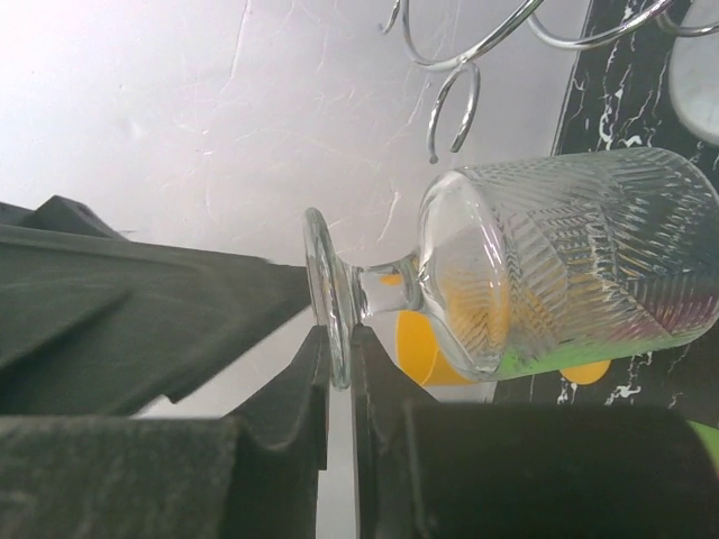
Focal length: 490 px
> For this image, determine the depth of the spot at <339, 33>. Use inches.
Around 18.9 in
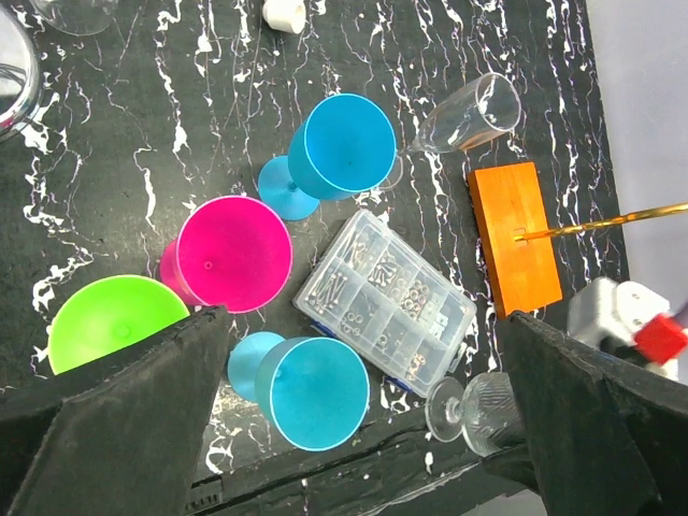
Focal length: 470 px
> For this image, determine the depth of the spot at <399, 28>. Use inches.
Around 24.4 in
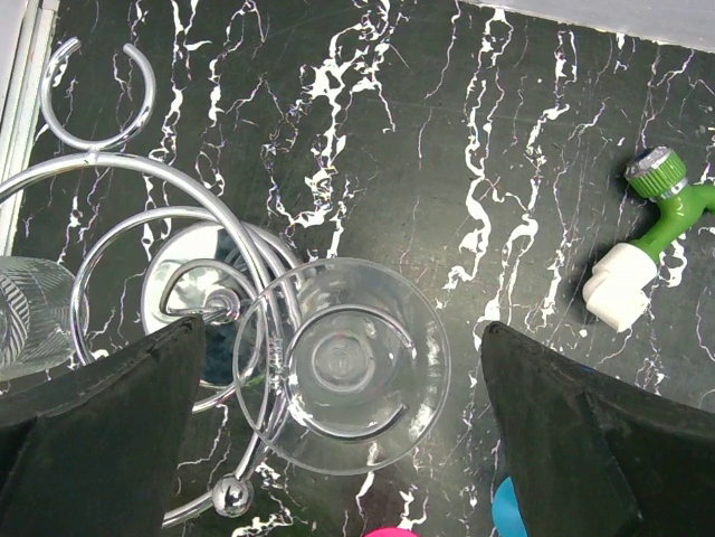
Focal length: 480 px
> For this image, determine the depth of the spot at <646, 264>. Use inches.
Around 14.8 in
